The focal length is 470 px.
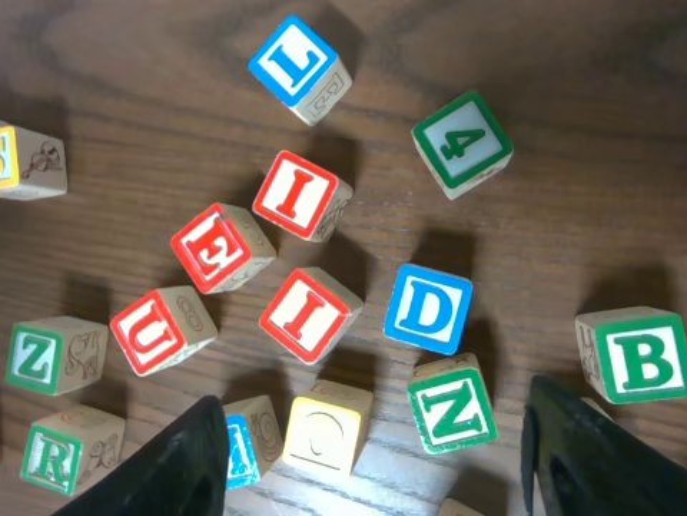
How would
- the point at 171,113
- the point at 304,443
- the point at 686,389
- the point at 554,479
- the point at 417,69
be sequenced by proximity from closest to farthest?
the point at 554,479
the point at 686,389
the point at 304,443
the point at 417,69
the point at 171,113

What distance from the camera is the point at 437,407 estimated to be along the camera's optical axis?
0.181m

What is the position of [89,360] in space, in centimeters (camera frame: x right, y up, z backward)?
(-12.9, -5.2, -24.1)

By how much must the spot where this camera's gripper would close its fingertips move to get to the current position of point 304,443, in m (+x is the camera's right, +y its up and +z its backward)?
(-0.020, -0.043, -0.099)

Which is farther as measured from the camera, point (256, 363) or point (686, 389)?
point (256, 363)

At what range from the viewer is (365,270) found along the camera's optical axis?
21.9cm

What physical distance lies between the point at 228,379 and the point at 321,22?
0.182 meters

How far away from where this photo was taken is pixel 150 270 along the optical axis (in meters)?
0.246

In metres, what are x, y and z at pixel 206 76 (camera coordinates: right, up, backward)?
(-0.070, 0.093, -0.239)

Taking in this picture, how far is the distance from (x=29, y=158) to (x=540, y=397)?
0.257 meters

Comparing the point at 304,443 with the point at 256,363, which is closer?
the point at 304,443

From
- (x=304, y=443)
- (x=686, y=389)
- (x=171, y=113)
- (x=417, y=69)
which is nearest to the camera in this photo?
(x=686, y=389)

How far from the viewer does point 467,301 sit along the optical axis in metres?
0.179

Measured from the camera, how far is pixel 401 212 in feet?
0.706

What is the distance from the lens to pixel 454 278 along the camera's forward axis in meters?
0.181

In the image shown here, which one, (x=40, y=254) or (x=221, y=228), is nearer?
(x=221, y=228)

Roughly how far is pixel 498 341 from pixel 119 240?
0.199 metres

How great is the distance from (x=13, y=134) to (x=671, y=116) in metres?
0.302

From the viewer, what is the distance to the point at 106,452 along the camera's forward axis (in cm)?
23.8

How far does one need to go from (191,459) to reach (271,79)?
0.163 m

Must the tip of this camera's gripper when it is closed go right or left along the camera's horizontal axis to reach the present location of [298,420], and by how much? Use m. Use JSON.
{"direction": "left", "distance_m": 0.022}

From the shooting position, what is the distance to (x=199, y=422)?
8.4 cm

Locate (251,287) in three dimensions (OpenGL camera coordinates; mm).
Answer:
(-45, -15, -232)

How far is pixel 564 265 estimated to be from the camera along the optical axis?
198mm

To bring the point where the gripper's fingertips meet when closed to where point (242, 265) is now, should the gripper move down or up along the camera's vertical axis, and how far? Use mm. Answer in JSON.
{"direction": "up", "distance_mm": 31}

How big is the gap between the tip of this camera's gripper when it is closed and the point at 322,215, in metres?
0.113

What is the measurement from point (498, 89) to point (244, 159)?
12.6cm
